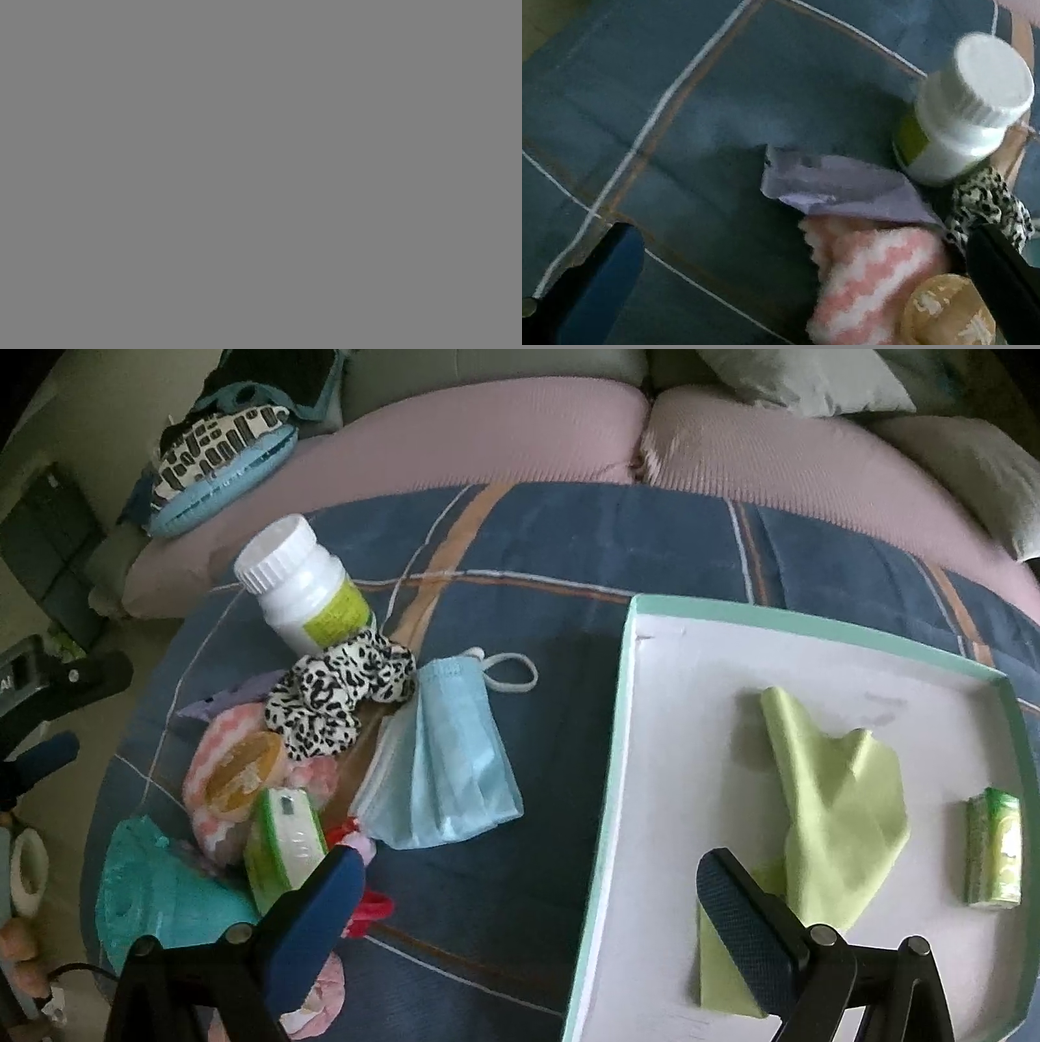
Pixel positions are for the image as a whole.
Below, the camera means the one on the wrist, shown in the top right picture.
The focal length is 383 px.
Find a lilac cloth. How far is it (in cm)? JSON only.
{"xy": [835, 181], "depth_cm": 21.2}
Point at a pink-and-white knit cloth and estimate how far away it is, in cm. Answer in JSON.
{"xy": [859, 288], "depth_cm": 16.3}
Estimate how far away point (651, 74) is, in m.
0.248
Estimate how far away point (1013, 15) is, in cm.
34.6
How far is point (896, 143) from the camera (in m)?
0.243
